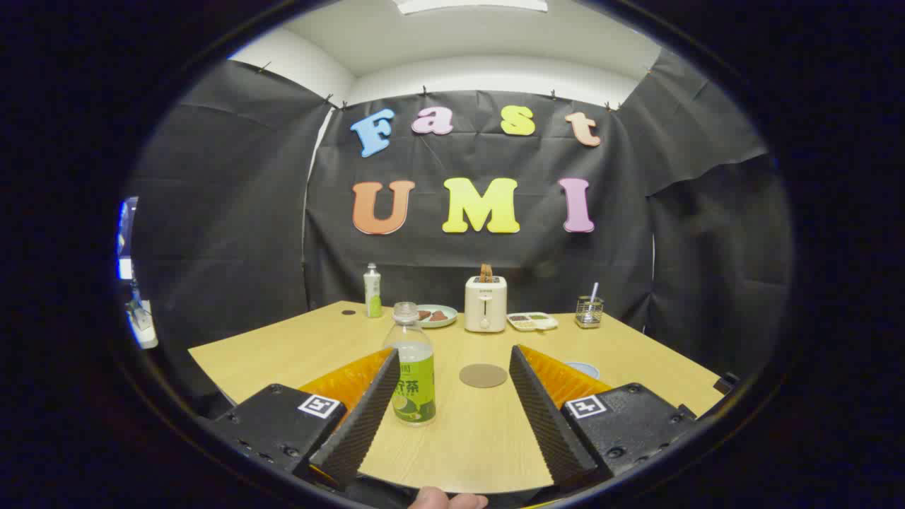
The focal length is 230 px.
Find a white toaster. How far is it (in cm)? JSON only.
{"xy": [485, 303], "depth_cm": 63.3}
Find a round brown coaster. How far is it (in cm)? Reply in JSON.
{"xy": [483, 376], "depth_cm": 37.6}
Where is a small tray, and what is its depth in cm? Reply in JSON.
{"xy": [532, 322], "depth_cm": 67.7}
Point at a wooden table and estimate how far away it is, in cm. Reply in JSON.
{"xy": [283, 350], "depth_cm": 36.1}
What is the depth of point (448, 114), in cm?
98.8
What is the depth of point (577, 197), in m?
0.925
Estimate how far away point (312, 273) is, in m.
0.942
